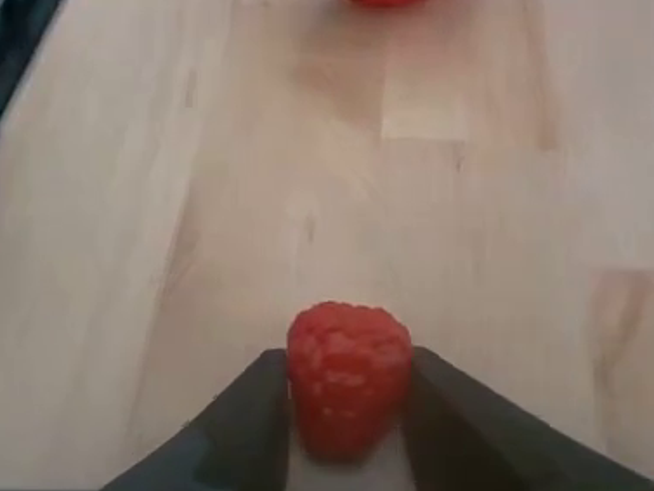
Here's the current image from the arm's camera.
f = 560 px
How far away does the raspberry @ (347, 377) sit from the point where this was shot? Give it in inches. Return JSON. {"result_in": 3.8}
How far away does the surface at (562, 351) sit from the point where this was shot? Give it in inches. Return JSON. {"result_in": 4.6}
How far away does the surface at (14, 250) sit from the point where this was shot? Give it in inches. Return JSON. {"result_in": 5.0}
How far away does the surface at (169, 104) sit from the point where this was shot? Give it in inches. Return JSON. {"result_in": 6.1}
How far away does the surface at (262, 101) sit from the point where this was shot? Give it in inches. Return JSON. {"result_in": 6.1}
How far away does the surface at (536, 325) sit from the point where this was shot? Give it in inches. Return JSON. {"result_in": 4.7}
